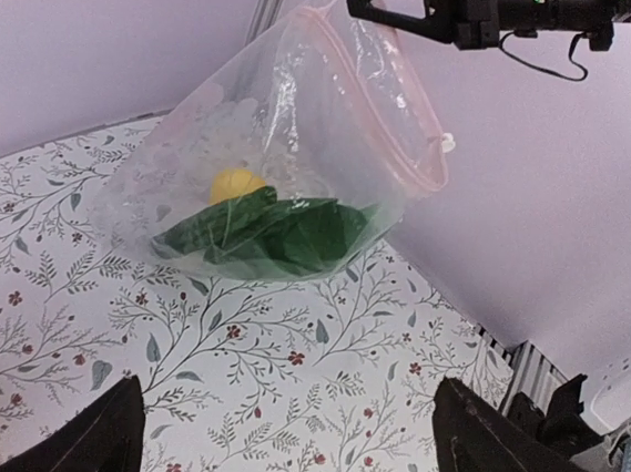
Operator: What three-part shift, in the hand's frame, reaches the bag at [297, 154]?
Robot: Right 0.5 centimeters, up 1.9 centimeters, forward 16.2 centimeters.
